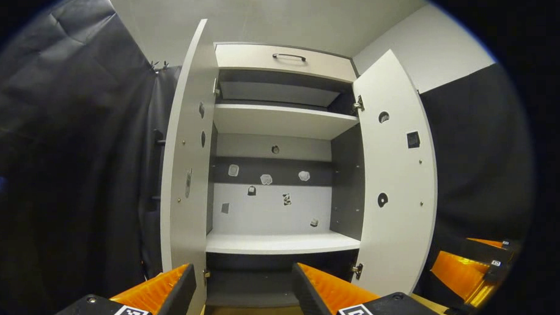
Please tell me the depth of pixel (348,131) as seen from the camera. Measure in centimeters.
~68.6 centimeters

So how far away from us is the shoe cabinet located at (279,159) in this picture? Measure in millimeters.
~794 millimeters

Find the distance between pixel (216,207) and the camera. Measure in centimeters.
~70.3 centimeters

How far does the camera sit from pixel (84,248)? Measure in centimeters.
~36.0 centimeters

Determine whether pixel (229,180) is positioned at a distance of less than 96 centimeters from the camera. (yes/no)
yes

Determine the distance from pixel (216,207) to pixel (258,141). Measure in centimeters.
~34.2 centimeters

